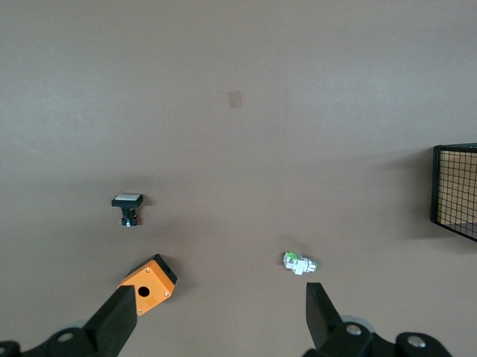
1. Does the part of the orange box located at [147, 283] lie within pixel columns width / 2 to width?
(a) no (b) yes
(a)
2. After a pan to centre the black-and-white button located at [129, 207] that goes twice as far as needed, on which side of centre does the black-and-white button located at [129, 207] end up, left or right?
(a) right (b) left
(a)
3. In a 180-degree rotated copy of this photo, is the gripper to the left of the black-and-white button located at [129, 207]?
(a) no (b) yes
(b)
4. If you spun the picture half a turn, which of the green cap located at [299, 262] or the black-and-white button located at [129, 207] would sit lower in the frame?
(a) the black-and-white button (b) the green cap
(a)
